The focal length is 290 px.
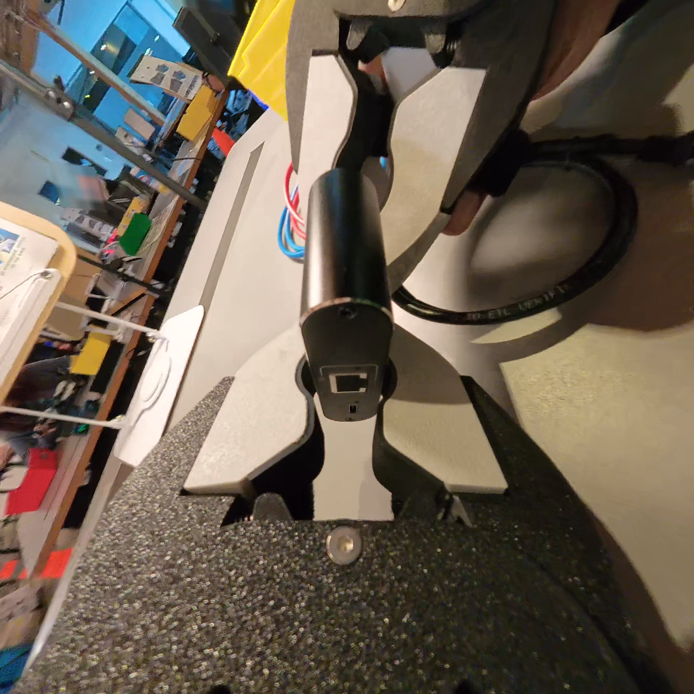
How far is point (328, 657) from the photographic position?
1.52 inches

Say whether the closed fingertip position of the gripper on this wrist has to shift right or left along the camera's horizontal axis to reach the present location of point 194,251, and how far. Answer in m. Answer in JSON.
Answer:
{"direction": "left", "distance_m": 0.302}

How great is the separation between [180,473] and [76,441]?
1.825 m

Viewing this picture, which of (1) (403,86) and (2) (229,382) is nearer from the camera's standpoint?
(2) (229,382)

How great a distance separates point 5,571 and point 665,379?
3786 mm

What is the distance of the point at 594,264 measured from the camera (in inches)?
4.61

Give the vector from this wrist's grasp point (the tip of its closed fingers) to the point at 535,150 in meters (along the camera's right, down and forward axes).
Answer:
(0.106, -0.100, 0.020)

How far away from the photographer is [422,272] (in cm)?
19.3

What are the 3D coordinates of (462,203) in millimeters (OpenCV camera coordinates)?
(48, -60, 121)

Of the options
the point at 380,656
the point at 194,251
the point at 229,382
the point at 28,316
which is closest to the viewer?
the point at 380,656

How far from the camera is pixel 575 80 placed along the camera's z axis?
170 mm

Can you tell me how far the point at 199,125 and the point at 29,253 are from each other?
2223 millimetres

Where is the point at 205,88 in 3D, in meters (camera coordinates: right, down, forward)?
(-0.938, -1.718, 1.931)

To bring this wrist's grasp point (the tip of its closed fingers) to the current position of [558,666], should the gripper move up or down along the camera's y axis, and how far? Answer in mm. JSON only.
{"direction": "down", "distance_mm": 52}

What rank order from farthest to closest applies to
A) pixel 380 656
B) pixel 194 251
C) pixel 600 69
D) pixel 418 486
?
pixel 194 251 → pixel 600 69 → pixel 418 486 → pixel 380 656

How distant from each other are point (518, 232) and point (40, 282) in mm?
522

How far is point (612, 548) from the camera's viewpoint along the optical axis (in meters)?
0.099

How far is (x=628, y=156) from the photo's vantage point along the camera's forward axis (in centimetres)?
13.9

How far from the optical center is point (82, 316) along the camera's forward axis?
148.4cm

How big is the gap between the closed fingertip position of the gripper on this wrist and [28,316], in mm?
449

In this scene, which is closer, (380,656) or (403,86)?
(380,656)

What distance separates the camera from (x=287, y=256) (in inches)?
11.87

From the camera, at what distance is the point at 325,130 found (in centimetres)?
11.7

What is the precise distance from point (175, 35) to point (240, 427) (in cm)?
783.9

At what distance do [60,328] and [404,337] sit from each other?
5.842 ft

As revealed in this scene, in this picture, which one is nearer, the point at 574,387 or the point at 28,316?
the point at 574,387

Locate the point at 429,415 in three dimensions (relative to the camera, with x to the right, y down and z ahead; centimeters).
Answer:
(2.2, 1.9, 7.9)
